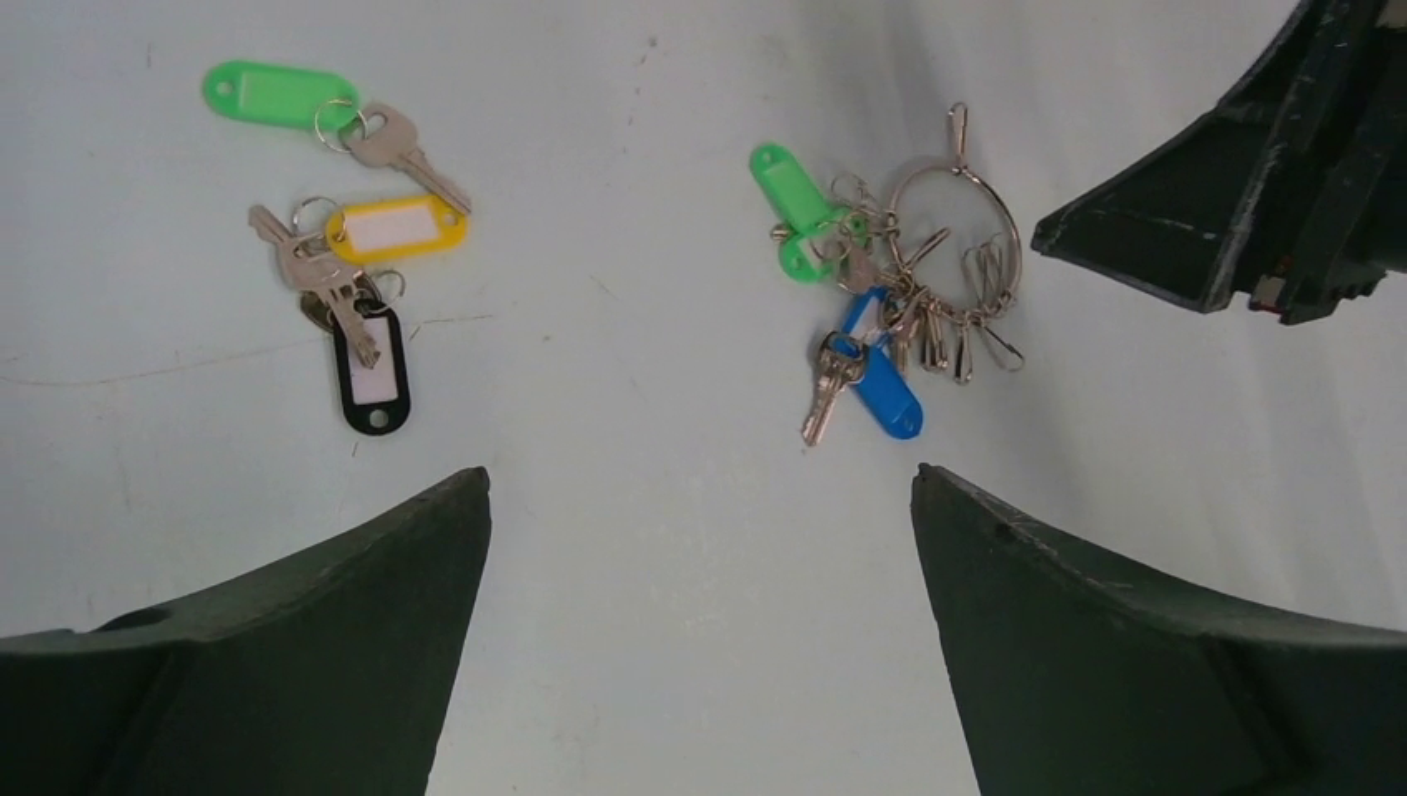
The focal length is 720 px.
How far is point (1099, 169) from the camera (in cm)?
41.1
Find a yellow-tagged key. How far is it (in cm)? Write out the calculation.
Pixel: (402, 228)
Endpoints: (328, 239), (467, 219)
Size in pixels = √((467 − 328)² + (239 − 219)²) = 140 px
Physical size ≈ 4.9 cm
Distance from the camera = focal length × physical size / size in pixels = 720 × 4.9 / 140 = 25.2 cm
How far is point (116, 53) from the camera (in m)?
0.238
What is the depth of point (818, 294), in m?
0.326
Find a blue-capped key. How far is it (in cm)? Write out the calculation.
Pixel: (891, 402)
Endpoints: (857, 297), (899, 438)
Size in pixels = √((899 − 857)² + (438 − 297)²) = 147 px
Physical size ≈ 6.7 cm
Distance from the camera = focal length × physical size / size in pixels = 720 × 6.7 / 147 = 32.8 cm
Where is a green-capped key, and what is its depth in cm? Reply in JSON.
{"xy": [256, 92], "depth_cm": 24.8}
